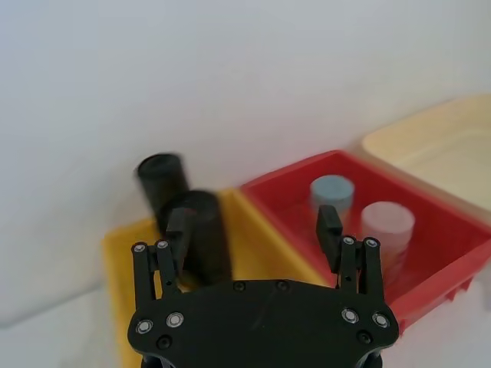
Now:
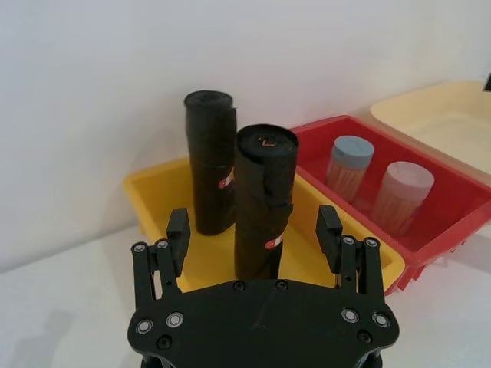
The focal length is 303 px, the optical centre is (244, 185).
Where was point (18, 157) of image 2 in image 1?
out of view
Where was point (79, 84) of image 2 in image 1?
[40, 164]
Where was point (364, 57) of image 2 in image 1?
[344, 90]
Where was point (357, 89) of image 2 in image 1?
[345, 122]
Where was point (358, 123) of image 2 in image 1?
[347, 157]
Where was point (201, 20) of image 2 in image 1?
[147, 90]
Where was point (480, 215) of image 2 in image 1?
[474, 260]
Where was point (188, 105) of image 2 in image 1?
[136, 172]
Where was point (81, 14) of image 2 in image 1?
[31, 107]
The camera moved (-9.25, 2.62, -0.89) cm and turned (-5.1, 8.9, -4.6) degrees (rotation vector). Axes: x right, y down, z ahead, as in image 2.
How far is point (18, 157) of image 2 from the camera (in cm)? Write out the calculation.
In image 1: out of view, so can't triangulate
Depth ≈ 26.8 cm
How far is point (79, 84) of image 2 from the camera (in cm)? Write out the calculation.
In image 1: (40, 164)
Lens distortion: small
Corrected for the turn = (40, 164) rotated by (5.1, -8.9, 4.6) degrees = (-37, 111)
Disparity in x = -37 − 79 = -116 px
Pixels from centre = -37 − 244 = -281 px
Depth = (focal length × move right − pixels from centre × move ahead) / disparity = (303 × (-9.25) − (-281) × (-0.89)) / (-116) = (-2802.75 − 250.09) / (-116) = -3052.84 / (-116) = 26.3 cm
